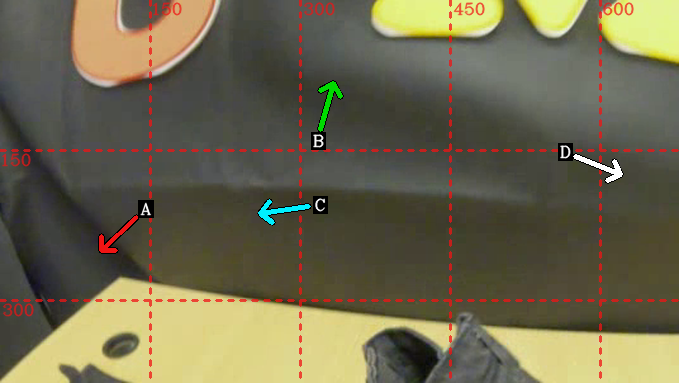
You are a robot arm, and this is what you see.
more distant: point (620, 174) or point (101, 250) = point (101, 250)
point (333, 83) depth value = 0.388 m
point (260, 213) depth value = 0.460 m
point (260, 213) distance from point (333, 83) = 0.185 m
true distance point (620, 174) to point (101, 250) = 0.703 m
